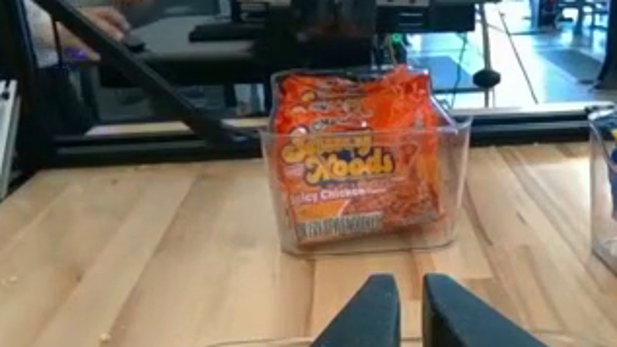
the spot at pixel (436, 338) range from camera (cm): 9.3
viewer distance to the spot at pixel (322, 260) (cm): 51.5
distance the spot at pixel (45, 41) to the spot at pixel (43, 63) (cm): 2.8
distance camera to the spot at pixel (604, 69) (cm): 426.0
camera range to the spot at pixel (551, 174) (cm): 66.9
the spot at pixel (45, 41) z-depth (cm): 78.0
